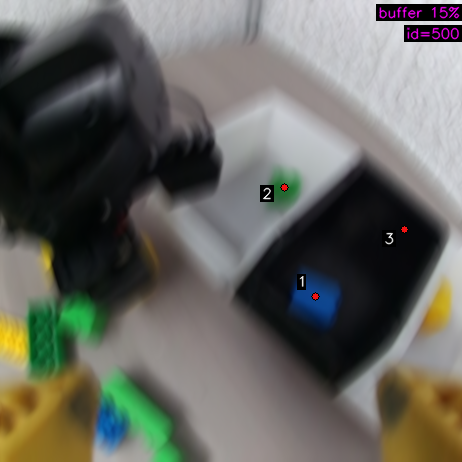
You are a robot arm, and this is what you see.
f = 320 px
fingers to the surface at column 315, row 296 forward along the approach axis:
15 centimetres
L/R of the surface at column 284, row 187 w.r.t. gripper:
right
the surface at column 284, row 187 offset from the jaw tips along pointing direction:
26 centimetres
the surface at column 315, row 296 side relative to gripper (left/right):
right
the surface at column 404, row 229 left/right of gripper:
right
